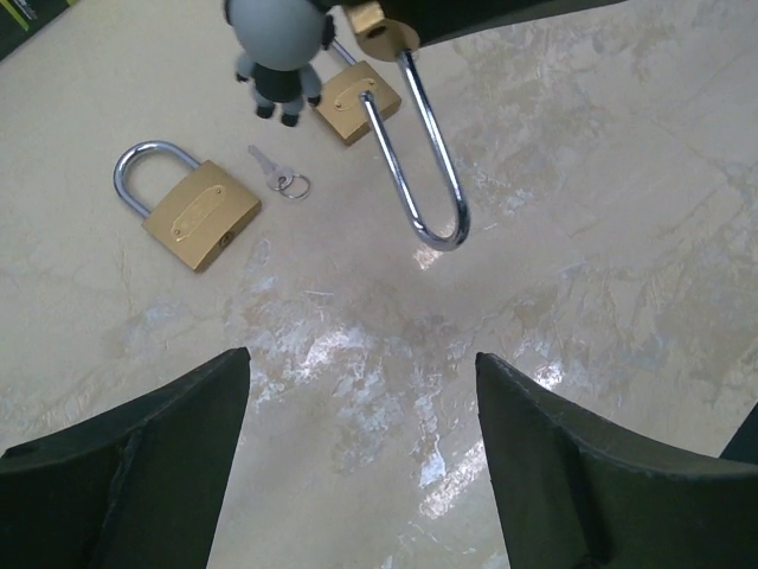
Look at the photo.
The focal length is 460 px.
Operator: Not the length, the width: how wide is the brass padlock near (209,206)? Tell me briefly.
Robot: roughly 2.5 inches
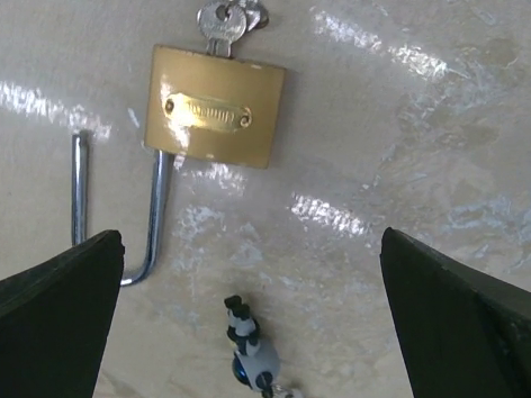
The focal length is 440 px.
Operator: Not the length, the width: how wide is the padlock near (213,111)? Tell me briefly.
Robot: roughly 2.2 inches
